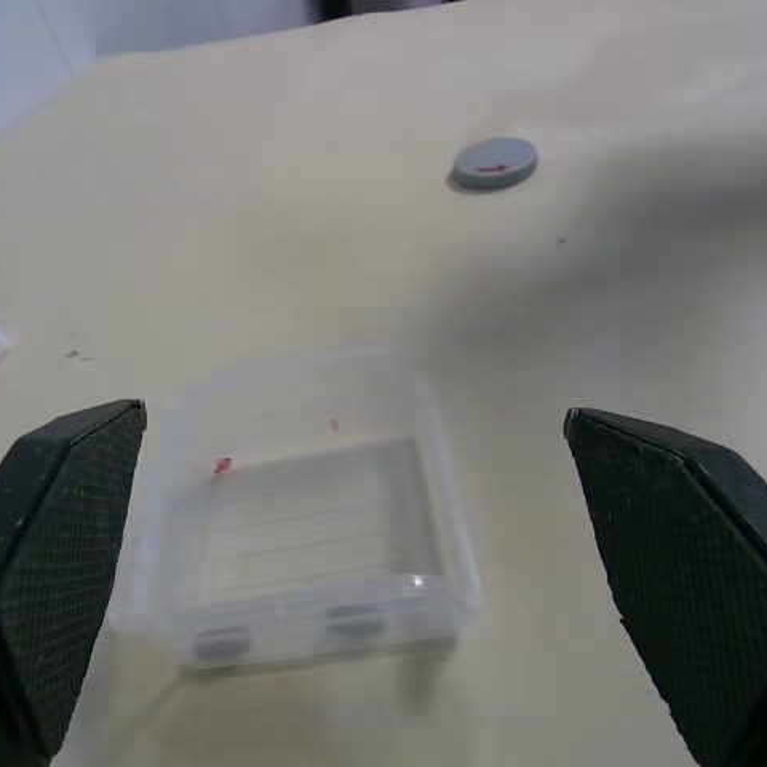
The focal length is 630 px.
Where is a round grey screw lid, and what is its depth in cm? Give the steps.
Position in the image: (496, 163)
Edges: (454, 163), (536, 163)
Size in pixels = 536 − 454 = 82 px
True size ≈ 4.9 cm
Depth = focal length × true size ÷ size in pixels = 630 × 4.9 ÷ 82 = 37.6 cm
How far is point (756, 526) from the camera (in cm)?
6.3
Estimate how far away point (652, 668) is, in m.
0.078
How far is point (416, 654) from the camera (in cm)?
18.2
